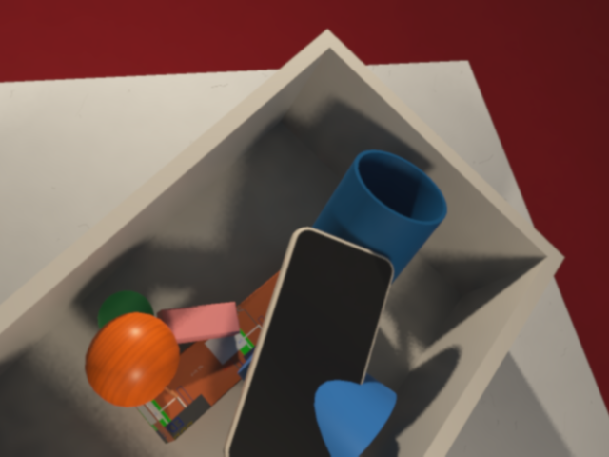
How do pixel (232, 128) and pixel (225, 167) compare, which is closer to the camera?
pixel (232, 128)
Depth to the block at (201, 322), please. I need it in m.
The block at (201, 322) sits about 0.461 meters away.
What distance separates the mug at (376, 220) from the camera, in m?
I'd say 0.451 meters.
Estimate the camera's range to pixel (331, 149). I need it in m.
The camera is 0.595 meters from pixel (331, 149).
